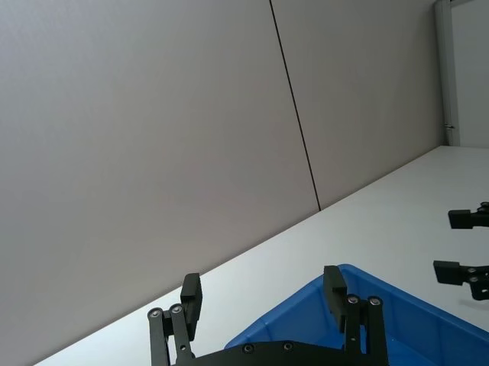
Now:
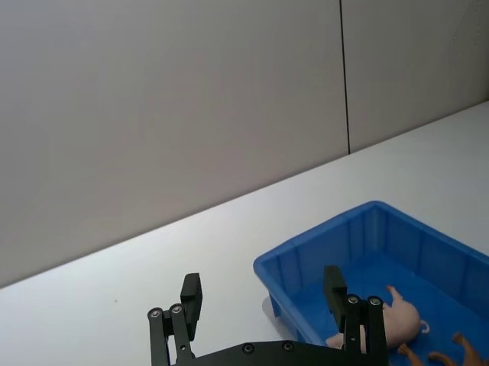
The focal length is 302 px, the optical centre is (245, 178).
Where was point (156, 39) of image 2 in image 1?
[116, 126]
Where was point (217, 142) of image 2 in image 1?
[185, 216]
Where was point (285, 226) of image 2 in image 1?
[261, 298]
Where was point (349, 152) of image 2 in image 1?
[319, 208]
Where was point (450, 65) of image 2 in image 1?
[399, 118]
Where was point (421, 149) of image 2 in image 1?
[386, 199]
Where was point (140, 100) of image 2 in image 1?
[103, 185]
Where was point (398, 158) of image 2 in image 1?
[366, 210]
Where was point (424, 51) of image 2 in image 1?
[372, 108]
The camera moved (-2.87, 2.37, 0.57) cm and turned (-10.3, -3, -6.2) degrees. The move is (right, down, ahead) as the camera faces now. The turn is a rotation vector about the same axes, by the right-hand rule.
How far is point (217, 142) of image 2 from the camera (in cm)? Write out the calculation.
Match in image 1: (185, 216)
Lens distortion: small
With the camera's turn undone = (185, 216) rotated by (10.3, 3, 6.2) degrees = (201, 156)
Parallax in x = 201 - 217 = -16 px
Pixels from centre = 201 - 245 = -44 px
Depth = (focal length * move right - pixels from centre * move ahead) / parallax = (302 * (-2.87) - (-44) * 0.57) / (-16) = (-866.74 - (-25.08)) / (-16) = -841.66 / (-16) = 52.6 cm
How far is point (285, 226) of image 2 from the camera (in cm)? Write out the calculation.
Match in image 1: (261, 298)
Lens distortion: small
With the camera's turn undone = (261, 298) rotated by (10.3, 3, 6.2) degrees = (266, 241)
Parallax in x = 266 - 285 = -19 px
Pixels from centre = 266 - 245 = 21 px
Depth = (focal length * move right - pixels from centre * move ahead) / parallax = (302 * (-2.87) - 21 * 0.57) / (-19) = (-866.74 - 11.97) / (-19) = -878.71 / (-19) = 46.2 cm
